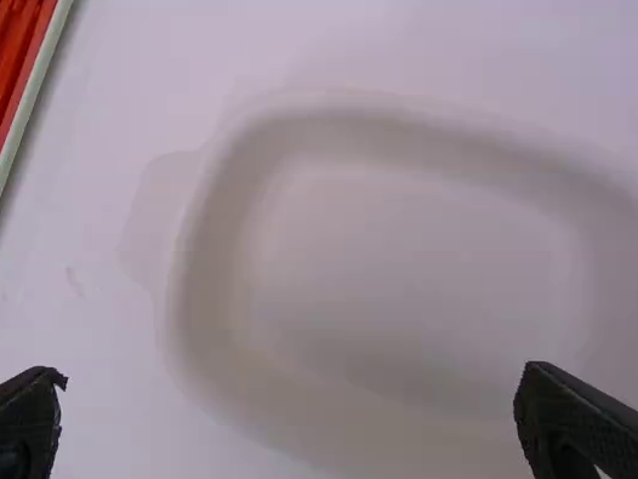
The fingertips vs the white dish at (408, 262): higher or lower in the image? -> Lower.
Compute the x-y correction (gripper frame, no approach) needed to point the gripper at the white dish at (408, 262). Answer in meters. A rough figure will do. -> Right: 0.05m, then down: 0.04m.
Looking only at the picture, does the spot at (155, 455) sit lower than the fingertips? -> Yes.
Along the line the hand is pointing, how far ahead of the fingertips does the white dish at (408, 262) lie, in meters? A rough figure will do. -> 0.12m.
